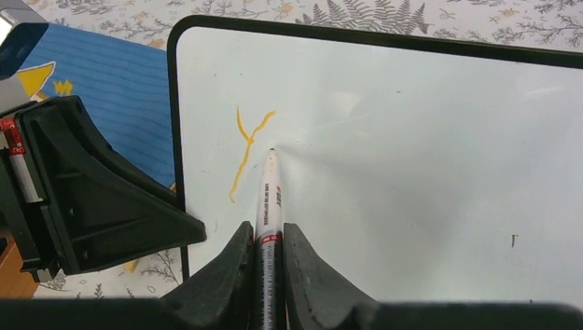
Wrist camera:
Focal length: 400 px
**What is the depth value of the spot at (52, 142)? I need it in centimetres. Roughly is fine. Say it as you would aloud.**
twenty-one centimetres

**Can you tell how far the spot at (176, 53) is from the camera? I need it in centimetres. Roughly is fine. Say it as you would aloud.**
twenty-two centimetres

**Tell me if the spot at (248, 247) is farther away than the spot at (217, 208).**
no

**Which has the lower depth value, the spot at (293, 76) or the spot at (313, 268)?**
the spot at (313, 268)

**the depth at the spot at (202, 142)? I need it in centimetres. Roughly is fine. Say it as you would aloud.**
twenty-three centimetres

